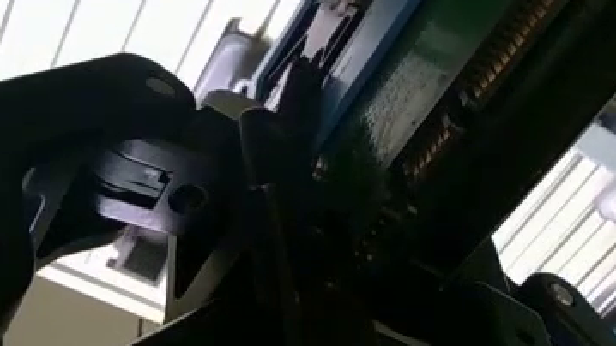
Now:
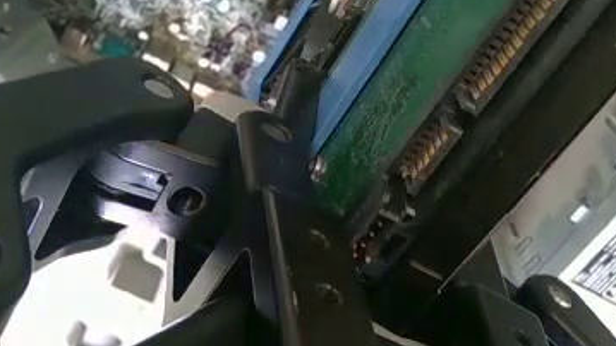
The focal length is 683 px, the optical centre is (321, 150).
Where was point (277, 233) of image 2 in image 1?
on the gripper
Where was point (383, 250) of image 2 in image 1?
moved
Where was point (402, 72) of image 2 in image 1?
moved
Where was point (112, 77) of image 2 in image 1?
on the gripper
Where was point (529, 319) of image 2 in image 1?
on the gripper
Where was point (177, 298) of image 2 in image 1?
on the gripper
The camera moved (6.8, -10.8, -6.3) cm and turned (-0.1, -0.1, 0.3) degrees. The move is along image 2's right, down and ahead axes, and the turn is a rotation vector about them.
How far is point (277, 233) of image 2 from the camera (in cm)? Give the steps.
Match in image 1: it moves with the camera, so can't triangulate
Estimated depth ≈ 9.0 cm
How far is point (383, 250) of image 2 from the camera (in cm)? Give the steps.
Match in image 1: it moved, so can't triangulate
Estimated depth ≈ 10.9 cm
